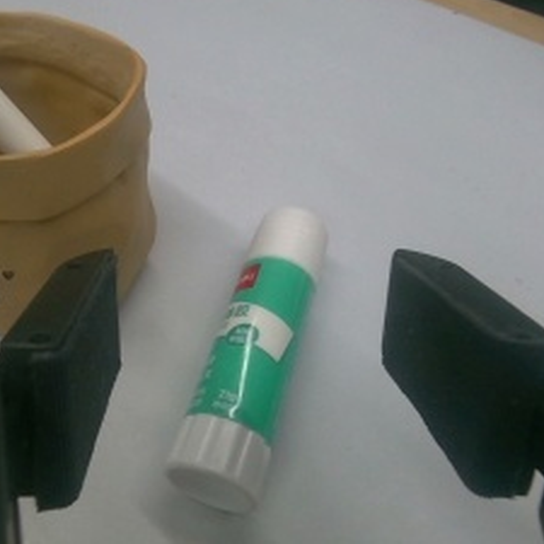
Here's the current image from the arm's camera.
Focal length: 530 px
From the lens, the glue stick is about 5.6 in away.
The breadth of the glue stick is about 0.9 in.
